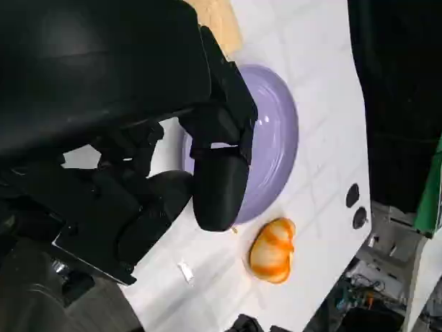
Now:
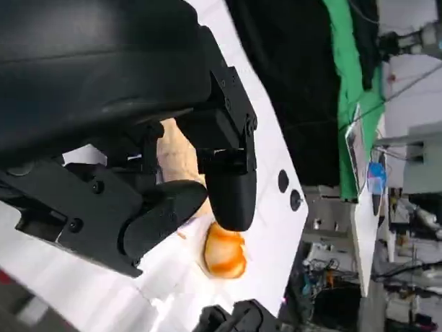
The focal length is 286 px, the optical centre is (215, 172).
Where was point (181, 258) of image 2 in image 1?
[227, 250]
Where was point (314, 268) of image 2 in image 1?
[356, 282]
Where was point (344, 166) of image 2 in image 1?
[428, 196]
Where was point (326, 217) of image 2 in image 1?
[385, 235]
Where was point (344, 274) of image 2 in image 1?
[387, 300]
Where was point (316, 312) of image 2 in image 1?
[344, 327]
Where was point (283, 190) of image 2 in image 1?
[349, 205]
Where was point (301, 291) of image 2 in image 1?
[335, 303]
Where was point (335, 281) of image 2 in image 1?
[375, 304]
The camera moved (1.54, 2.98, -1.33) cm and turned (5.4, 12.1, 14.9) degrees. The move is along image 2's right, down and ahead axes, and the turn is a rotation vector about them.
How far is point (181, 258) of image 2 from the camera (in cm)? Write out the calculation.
Same point in image 1: (227, 250)
Lens distortion: small
Corrected for the turn = (227, 250) rotated by (-5.4, -12.1, -14.9) degrees = (190, 282)
Shift in y = 282 - 258 = 24 px
Pixels from centre = 282 - 172 = 110 px
Depth = (focal length × move down - pixels from centre × move ahead) / shift = (286 × 2.98 - 110 × (-1.33)) / 24 = (852.28 - (-146.3)) / 24 = 998.58 / 24 = 41.6 cm
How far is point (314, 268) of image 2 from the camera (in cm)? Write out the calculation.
Same point in image 1: (356, 282)
Lens distortion: small
Corrected for the turn = (356, 282) rotated by (-5.4, -12.1, -14.9) degrees = (316, 272)
Shift in y = 272 - 268 = 4 px, too small to triangulate
Depth ≈ 201.6 cm
